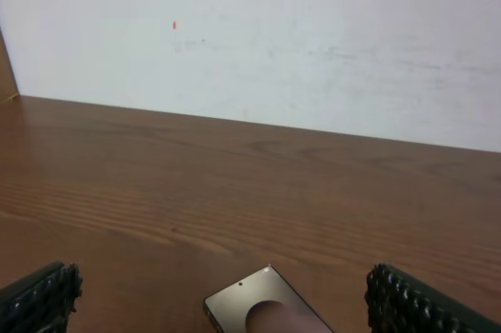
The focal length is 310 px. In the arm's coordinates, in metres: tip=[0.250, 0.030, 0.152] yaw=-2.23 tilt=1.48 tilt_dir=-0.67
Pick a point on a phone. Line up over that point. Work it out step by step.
Phone: at (257, 310)
Spot straight below the gripper: below the image
Offset right in the image: about 0.040 m
Offset up in the image: about 0.093 m
Image right, in the arm's axes = (cos(yaw), sin(yaw)) = (cos(-2.23), sin(-2.23)) = (-0.612, -0.790)
Image up, in the arm's axes = (-sin(yaw), cos(yaw)) = (0.790, -0.612)
Move = offset right * image right + offset up * image up = 0.040 * (-0.612, -0.790) + 0.093 * (0.790, -0.612) = (0.049, -0.089) m
Target = tip + move = (0.250, 0.030) + (0.049, -0.089) = (0.299, -0.059) m
Distance to move = sqrt(0.049^2 + (-0.089)^2) = 0.102 m
Lined up before the move (within 0.02 m)? 0.102 >= 0.02, so no
